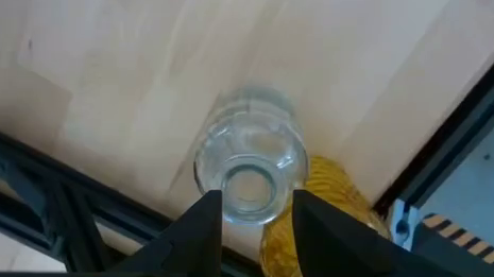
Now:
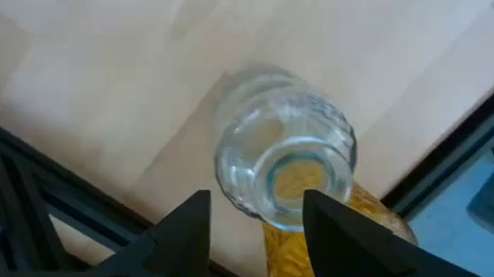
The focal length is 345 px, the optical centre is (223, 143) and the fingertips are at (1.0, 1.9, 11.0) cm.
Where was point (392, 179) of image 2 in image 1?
[389, 175]
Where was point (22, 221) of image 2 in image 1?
[78, 233]
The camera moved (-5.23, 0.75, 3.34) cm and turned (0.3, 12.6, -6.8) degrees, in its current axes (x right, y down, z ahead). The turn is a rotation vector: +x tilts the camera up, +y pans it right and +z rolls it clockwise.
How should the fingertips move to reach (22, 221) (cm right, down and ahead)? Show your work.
Same point in image 1: (78, 233)
Lens distortion: small
Without the rotation = (78, 233) rotated by (-0.3, -12.6, 6.8) degrees = (-34, 222)
Parallax in x = -34 - 22 = -56 px
Pixels from centre = -34 - 223 = -257 px
Depth = (focal length * move right - pixels from centre * move ahead) / parallax = (345 * (-5.23) - (-257) * 3.34) / (-56) = (-1804.35 - (-858.38)) / (-56) = -945.97 / (-56) = 16.9 cm
Right of the camera = (x - centre x) * depth / focal length = (22 - 223) * 16.9 / 345 = -9.8 cm
Down from the camera = (y - centre y) * depth / focal length = (221 - 143) * 16.9 / 345 = 3.8 cm
From the fingertips = (right, down, depth) - fingertips = (-9.8, 3.8, 16.9) - (1.0, 1.9, 11.0) = (-10.8, 1.9, 5.9) cm
Would the fingertips close on that exact spot? no
